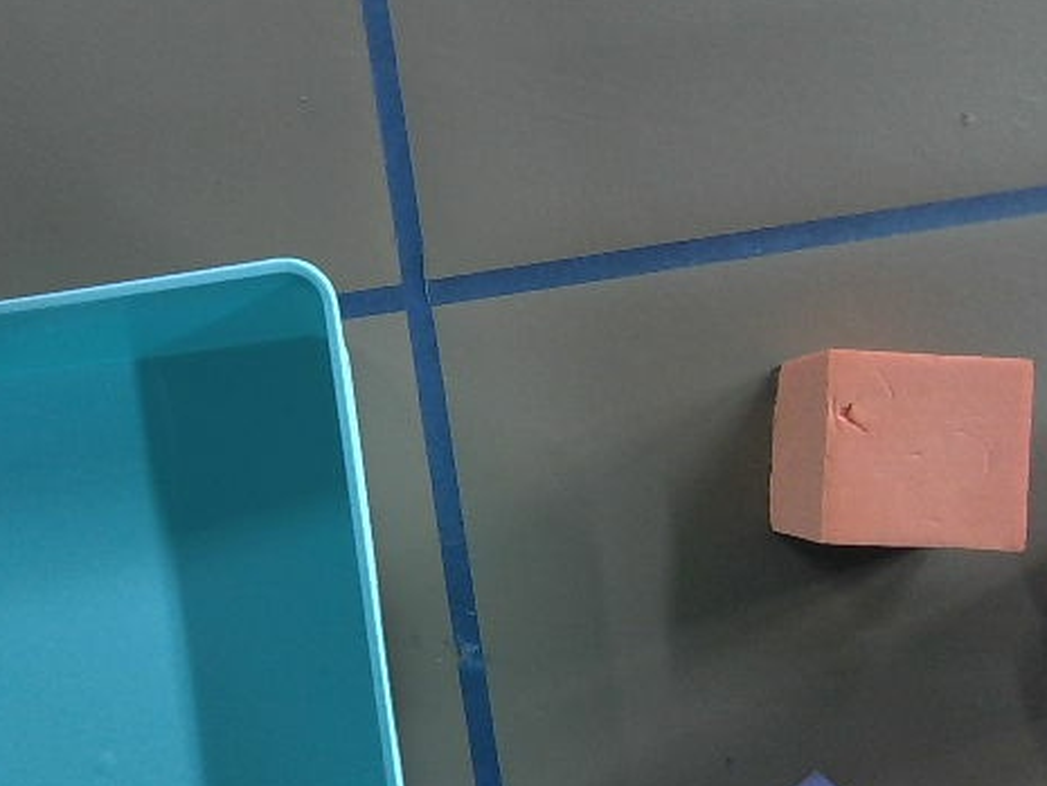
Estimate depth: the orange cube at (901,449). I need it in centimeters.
about 32.5 centimeters
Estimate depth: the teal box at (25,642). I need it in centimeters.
about 39.7 centimeters
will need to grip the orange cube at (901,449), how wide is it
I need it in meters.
about 0.081 meters
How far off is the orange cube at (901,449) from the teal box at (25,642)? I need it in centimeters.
about 31.5 centimeters
